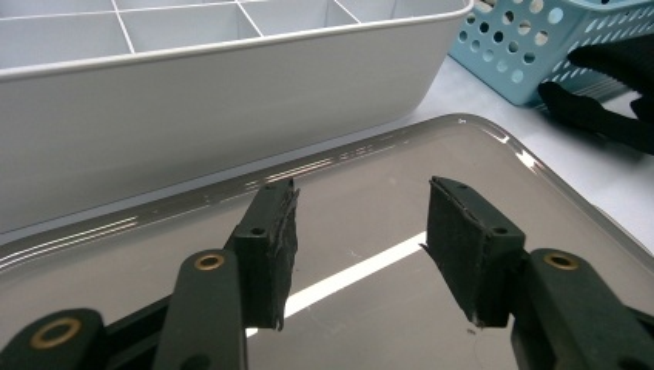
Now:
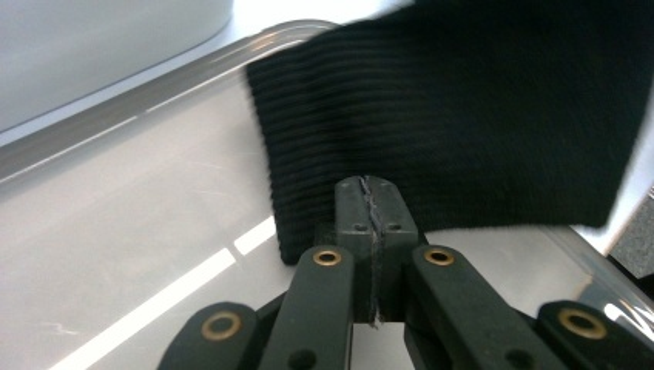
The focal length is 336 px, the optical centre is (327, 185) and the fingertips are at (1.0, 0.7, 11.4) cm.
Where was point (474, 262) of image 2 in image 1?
[599, 272]
